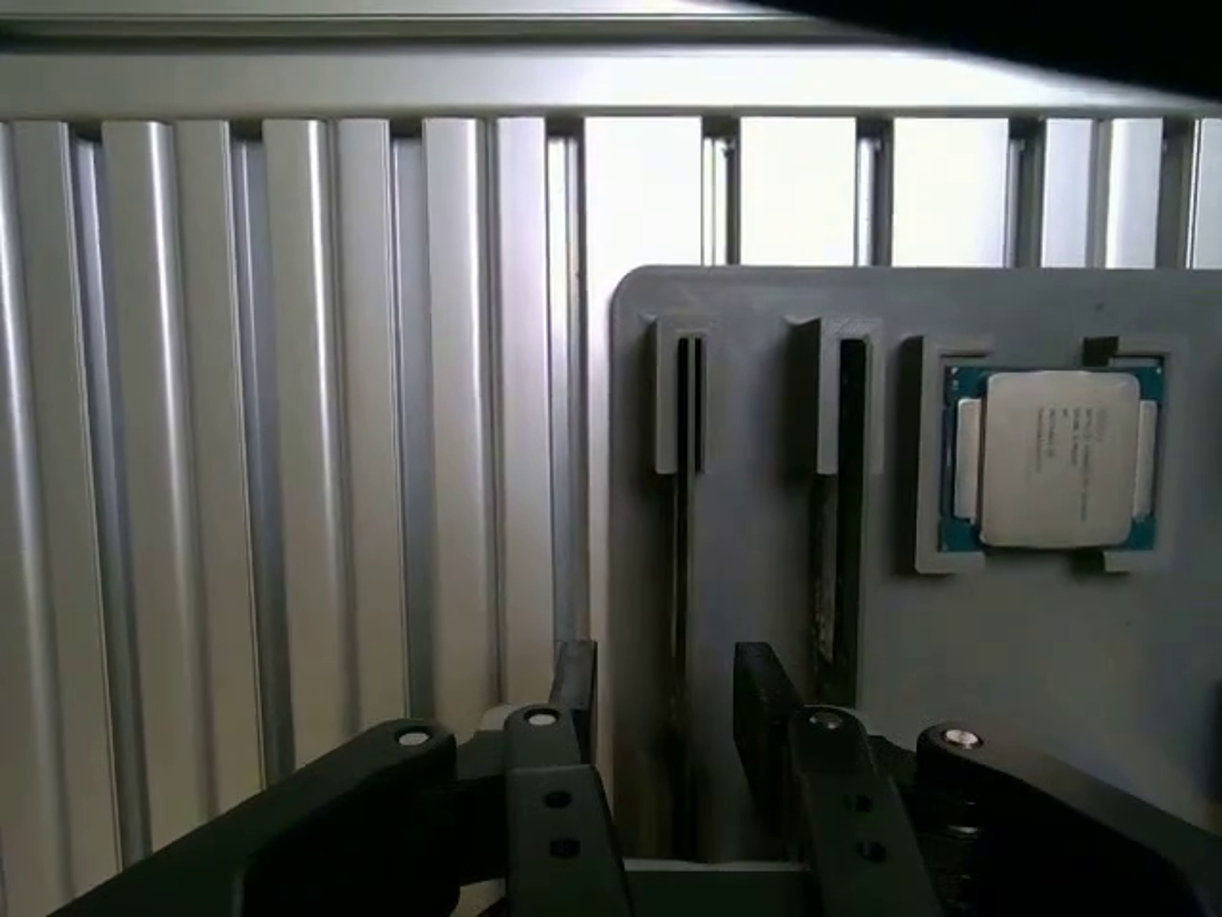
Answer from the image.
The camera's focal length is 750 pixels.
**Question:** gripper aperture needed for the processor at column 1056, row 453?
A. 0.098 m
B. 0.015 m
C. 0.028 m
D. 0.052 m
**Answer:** D

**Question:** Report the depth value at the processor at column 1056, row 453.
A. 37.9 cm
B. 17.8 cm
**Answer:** B

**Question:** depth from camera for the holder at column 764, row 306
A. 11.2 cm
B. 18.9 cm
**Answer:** B

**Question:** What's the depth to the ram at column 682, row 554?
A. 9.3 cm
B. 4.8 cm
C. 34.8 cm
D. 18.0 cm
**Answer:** D

